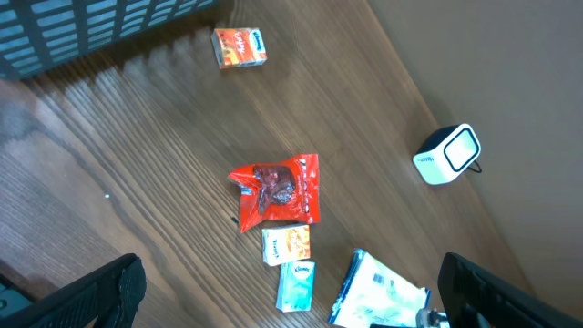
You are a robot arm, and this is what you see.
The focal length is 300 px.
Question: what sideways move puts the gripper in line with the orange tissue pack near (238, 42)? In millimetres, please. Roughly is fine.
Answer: left by 80 millimeters

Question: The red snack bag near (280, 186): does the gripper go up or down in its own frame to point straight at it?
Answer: down

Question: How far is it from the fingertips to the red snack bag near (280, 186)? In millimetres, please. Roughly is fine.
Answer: 331 millimeters

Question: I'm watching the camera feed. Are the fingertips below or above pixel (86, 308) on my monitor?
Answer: above

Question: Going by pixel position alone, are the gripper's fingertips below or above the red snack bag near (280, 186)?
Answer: below

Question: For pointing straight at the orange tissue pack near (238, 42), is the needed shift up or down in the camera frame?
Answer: up

